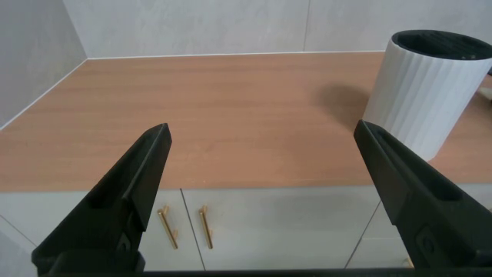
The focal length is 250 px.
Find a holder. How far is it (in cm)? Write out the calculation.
Pixel: (423, 92)
Opposite edges: (384, 56), (465, 107)
Span in the image = √((465 − 384)² + (107 − 56)²) = 96 px
Physical span ≈ 14.9 cm
Distance = focal length × physical span ÷ span in the image = 250 × 14.9 ÷ 96 = 38.8 cm
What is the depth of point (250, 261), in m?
0.702
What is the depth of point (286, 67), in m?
0.816
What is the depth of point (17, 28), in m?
0.640
